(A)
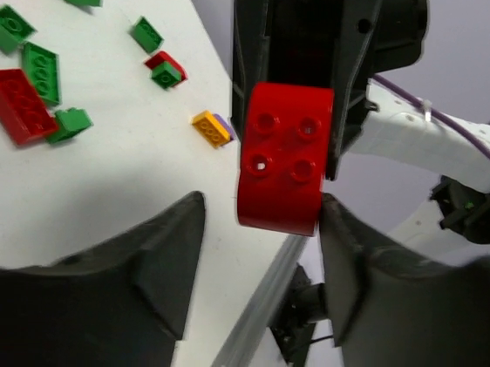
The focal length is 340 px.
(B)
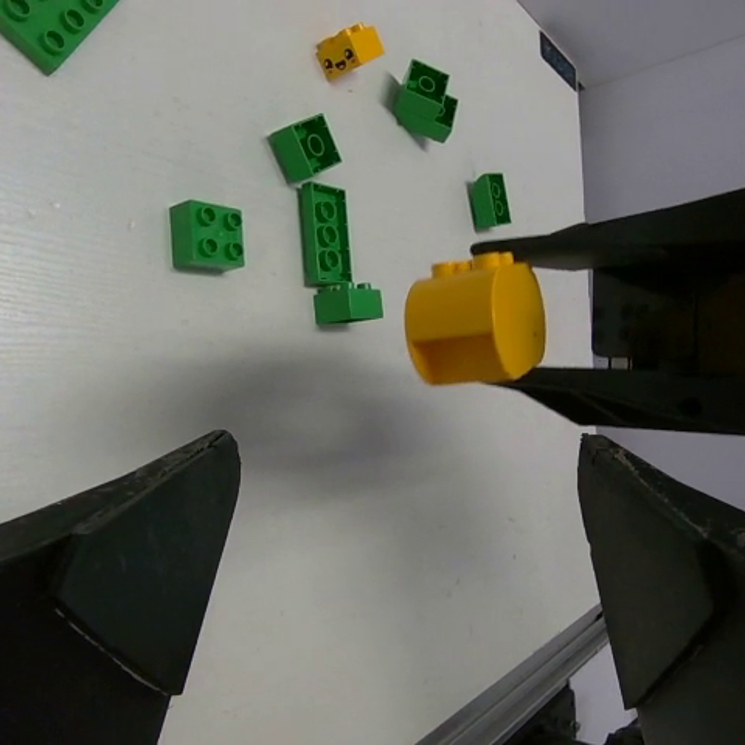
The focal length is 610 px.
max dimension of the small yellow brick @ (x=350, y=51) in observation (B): 1.7 inches.
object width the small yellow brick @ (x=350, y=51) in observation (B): 0.9 inches.
